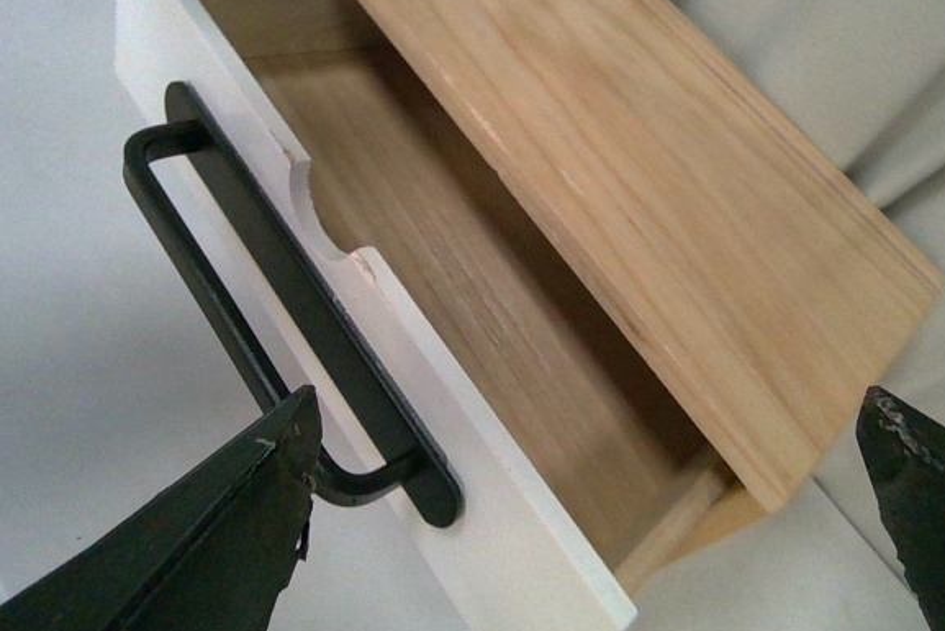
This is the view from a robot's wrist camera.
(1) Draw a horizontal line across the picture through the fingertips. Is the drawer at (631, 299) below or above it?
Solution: Above
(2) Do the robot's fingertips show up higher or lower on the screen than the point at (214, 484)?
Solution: Higher
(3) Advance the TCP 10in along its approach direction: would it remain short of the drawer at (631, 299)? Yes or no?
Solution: No
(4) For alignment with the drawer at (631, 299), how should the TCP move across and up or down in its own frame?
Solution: 31mm to the right, 65mm down
